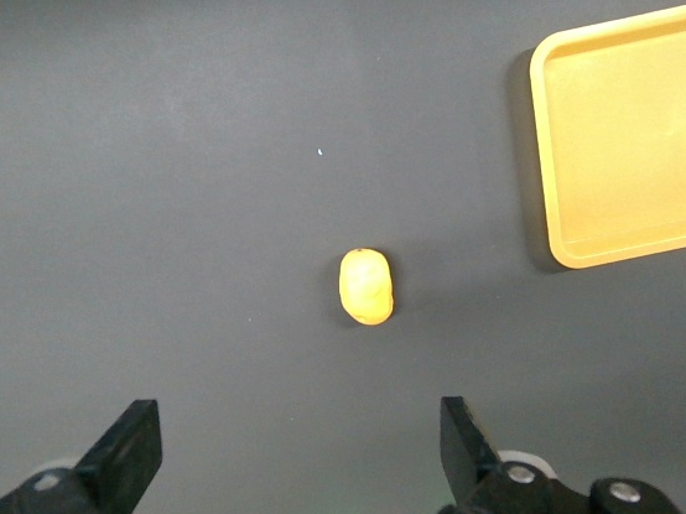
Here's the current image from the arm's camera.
- How far forward of the tool tip is the potato, along the tool axis (mm)?
- 360 mm
- The potato is to the right of the end effector, true?
- Yes
